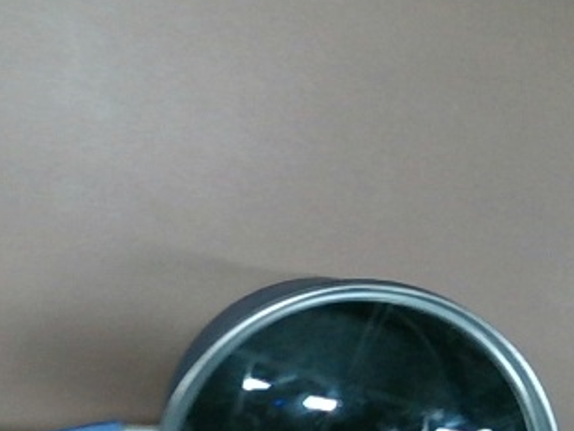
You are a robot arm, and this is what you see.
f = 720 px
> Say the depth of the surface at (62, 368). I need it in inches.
13.6
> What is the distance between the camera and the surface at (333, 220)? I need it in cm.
37.0
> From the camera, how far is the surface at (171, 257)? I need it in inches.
14.0
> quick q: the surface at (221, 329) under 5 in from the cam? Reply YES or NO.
NO
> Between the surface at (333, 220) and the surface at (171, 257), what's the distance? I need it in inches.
3.3
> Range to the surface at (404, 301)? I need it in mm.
271
